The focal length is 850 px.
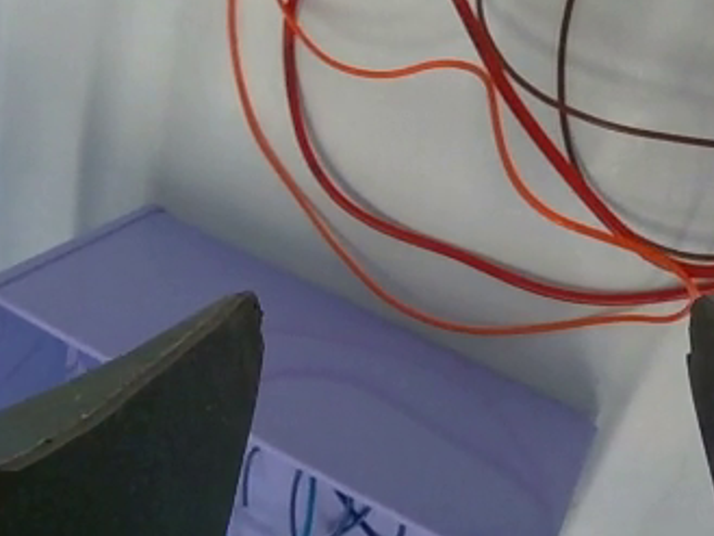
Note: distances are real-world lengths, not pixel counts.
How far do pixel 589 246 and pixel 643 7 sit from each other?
0.067 metres

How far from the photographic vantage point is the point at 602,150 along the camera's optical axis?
0.721ft

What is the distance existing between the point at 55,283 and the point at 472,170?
12.1cm

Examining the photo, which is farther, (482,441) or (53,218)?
(53,218)

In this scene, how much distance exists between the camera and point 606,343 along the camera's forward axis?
9.51 inches

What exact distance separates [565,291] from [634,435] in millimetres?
50

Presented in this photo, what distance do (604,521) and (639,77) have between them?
14.2 centimetres

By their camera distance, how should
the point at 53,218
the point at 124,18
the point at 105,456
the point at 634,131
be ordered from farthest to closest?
the point at 53,218 → the point at 124,18 → the point at 634,131 → the point at 105,456

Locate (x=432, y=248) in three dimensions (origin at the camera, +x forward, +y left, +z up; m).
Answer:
(0.254, -0.023, 0.006)

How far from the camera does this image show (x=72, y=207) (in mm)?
317

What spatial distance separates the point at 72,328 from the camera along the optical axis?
0.775 feet

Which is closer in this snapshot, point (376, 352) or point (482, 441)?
point (482, 441)

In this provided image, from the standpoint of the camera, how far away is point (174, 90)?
276mm

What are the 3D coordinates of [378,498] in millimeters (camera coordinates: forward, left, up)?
(207, -6, -55)

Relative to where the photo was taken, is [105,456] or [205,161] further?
[205,161]

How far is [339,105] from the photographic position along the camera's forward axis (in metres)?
0.251

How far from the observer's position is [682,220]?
21.7cm

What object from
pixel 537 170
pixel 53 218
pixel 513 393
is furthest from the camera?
pixel 53 218

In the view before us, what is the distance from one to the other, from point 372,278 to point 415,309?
0.017m

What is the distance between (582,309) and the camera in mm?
241

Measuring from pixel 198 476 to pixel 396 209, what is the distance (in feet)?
0.479

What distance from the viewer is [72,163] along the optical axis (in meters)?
0.309

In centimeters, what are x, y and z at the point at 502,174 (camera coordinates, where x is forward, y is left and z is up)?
(23.6, -4.1, 2.6)
